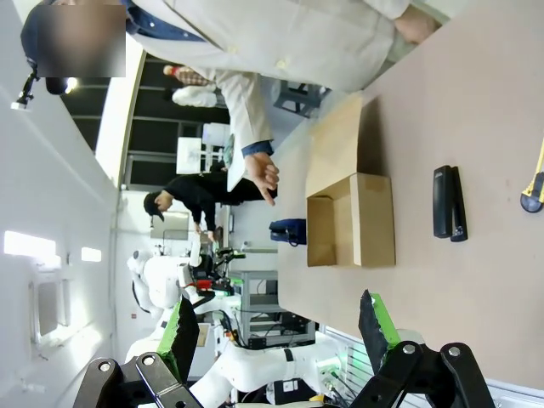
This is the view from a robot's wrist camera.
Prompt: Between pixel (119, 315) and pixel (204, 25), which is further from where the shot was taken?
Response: Pixel (119, 315)

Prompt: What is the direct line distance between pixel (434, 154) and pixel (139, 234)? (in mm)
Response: 6358 millimetres

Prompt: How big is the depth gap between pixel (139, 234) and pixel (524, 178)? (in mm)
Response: 5743 millimetres

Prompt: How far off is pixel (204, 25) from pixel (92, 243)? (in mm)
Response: 4610 millimetres

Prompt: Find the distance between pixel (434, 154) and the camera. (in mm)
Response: 490 millimetres

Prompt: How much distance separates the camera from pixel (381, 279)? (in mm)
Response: 625 millimetres

